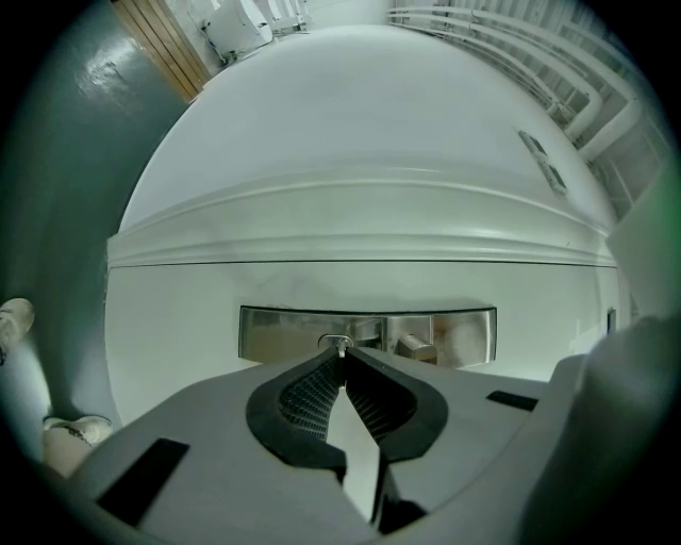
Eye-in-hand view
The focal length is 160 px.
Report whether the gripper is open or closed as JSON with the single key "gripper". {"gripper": "closed"}
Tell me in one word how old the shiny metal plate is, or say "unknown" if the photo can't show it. Unknown
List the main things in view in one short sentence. A gripper, a white panel with a shiny metal plate, white pipes, wooden slats, a dark floor and a person's light-coloured shoes are in view.
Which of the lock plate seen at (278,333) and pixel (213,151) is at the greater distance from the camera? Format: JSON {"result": "pixel (213,151)"}
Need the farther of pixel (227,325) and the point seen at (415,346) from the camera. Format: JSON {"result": "pixel (227,325)"}
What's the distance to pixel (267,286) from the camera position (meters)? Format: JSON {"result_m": 0.19}
